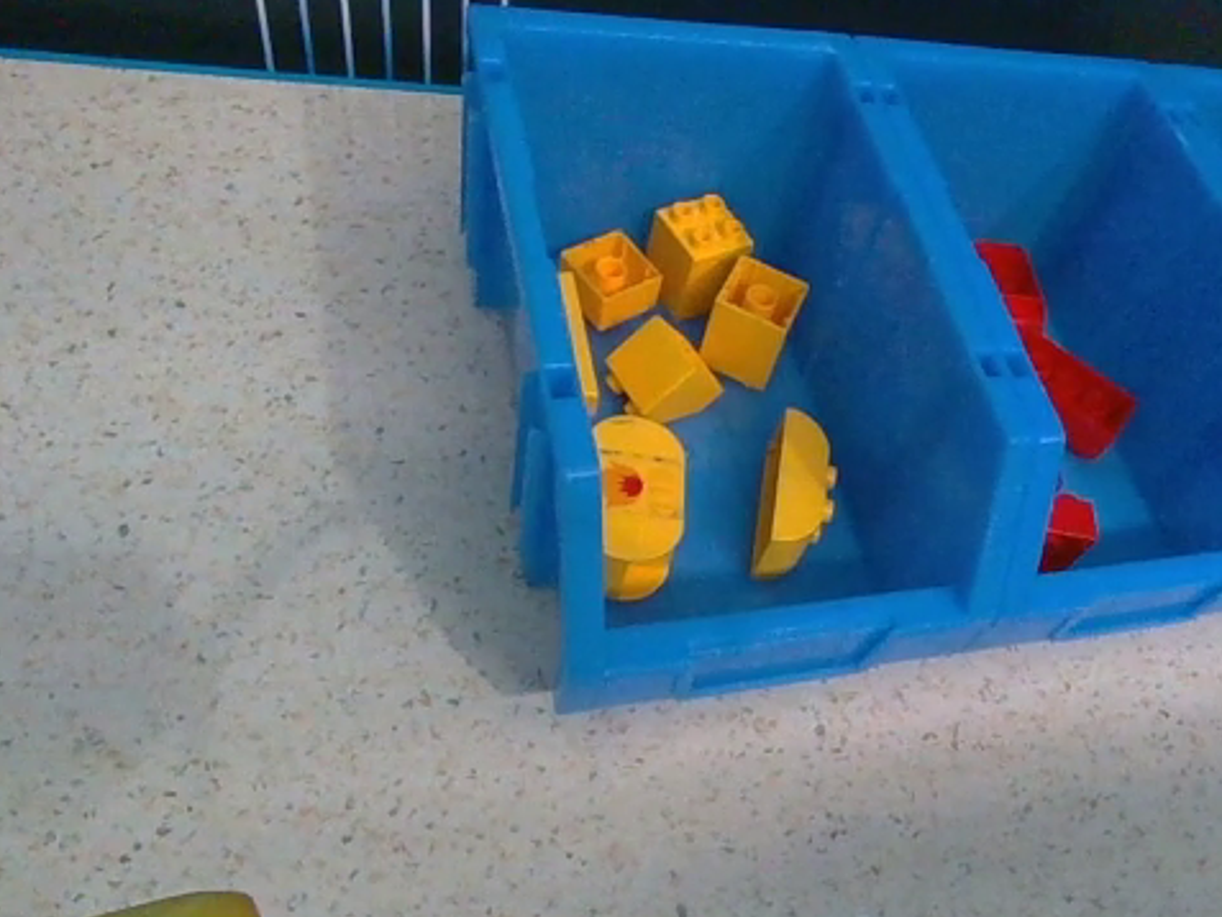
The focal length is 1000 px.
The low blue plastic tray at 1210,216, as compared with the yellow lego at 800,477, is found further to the right in the image.
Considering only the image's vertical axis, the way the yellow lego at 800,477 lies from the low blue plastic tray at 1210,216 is down.
